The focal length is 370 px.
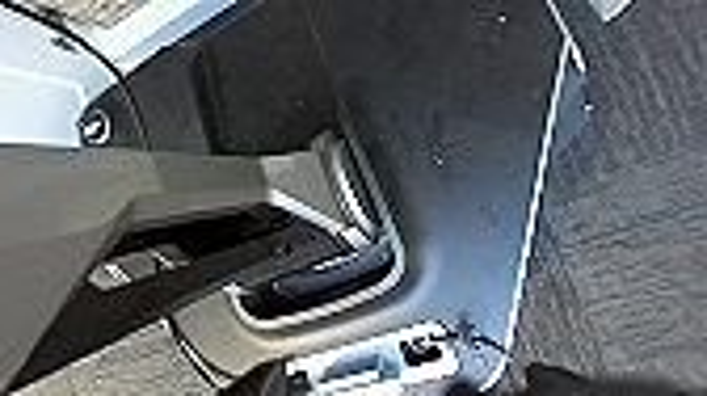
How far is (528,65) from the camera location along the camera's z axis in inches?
14.46

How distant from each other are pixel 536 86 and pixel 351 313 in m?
0.308

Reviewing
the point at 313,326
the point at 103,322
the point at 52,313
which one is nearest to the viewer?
the point at 52,313

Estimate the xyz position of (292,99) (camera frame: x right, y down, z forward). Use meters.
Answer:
(-0.067, -0.136, 0.487)

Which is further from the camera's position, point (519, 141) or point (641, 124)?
point (641, 124)

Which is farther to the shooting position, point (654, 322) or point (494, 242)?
point (654, 322)

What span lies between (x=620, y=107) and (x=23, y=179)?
738 mm

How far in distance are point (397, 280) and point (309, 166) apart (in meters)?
0.156

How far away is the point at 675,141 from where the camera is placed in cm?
56.9

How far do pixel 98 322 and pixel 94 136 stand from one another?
0.523m

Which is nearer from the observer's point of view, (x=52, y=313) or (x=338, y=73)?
(x=52, y=313)

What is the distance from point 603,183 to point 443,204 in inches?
15.20

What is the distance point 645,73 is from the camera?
575 mm

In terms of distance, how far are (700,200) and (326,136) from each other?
0.605 metres

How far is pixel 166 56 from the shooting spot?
1.733 feet

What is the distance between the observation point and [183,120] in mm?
512

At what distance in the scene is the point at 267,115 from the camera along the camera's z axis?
498 millimetres

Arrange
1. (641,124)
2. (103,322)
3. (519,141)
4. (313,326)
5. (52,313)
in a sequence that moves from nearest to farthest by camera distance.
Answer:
(52,313) → (103,322) → (519,141) → (313,326) → (641,124)

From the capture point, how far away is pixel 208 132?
504mm

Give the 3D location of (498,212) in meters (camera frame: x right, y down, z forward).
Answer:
(0.157, 0.011, 0.371)

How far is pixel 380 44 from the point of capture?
42.0cm

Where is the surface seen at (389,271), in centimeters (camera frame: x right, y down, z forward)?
(5.0, 7.6, 39.9)

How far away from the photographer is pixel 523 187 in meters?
0.365
